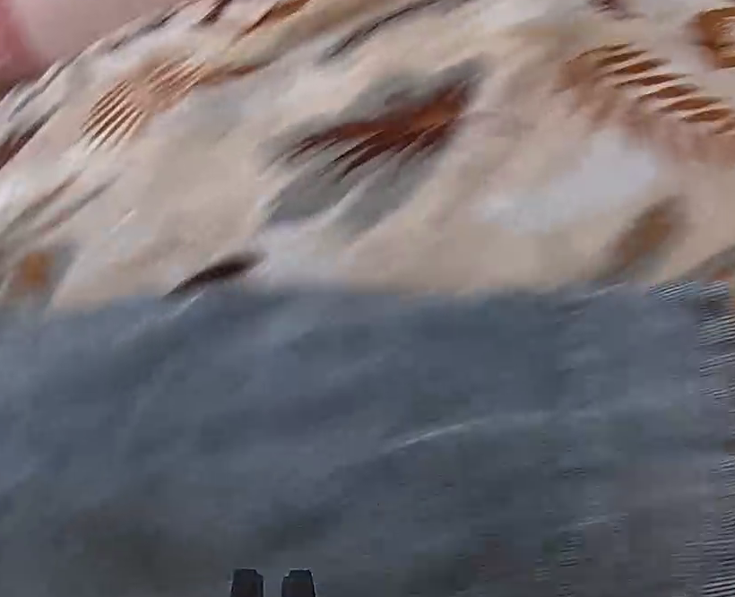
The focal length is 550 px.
Operator: What's the straight distance from the surface at (583, 510) over to the surface at (159, 488)?
Robot: Roughly 13.7 cm.
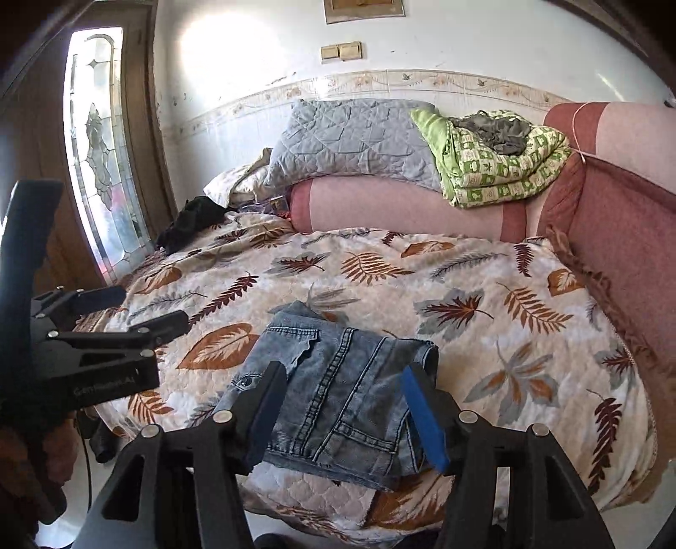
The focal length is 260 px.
Operator: What's the straight distance from the surface at (329, 137) over to the surface at (477, 117)?
Robot: Roughly 51.3 cm.
